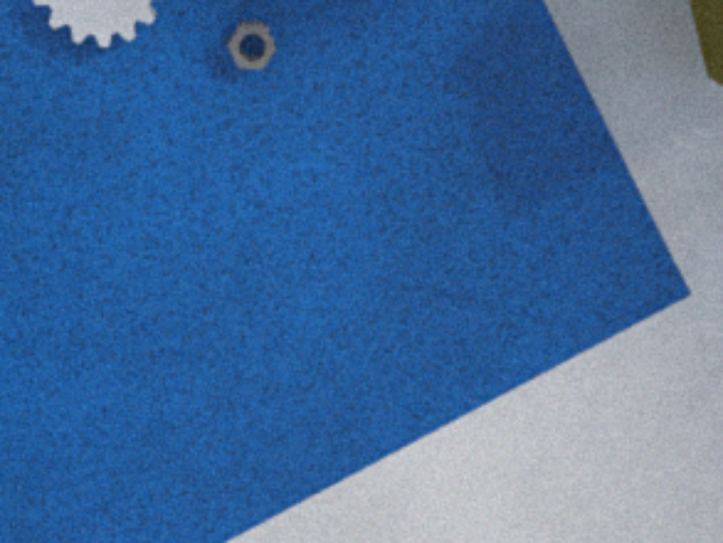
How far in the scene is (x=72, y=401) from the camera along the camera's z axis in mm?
382

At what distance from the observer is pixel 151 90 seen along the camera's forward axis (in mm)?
339

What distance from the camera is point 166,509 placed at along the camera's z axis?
1.335ft

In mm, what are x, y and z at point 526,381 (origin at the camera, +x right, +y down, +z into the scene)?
(60, 41, 400)

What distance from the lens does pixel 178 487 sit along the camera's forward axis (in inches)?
15.87

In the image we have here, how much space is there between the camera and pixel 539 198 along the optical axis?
370 millimetres

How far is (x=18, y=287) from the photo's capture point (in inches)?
14.20

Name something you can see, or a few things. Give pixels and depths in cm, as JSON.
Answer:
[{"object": "nut", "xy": [257, 58], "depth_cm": 33.5}]

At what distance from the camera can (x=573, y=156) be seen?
36.5 cm

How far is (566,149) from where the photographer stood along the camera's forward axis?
0.364 metres
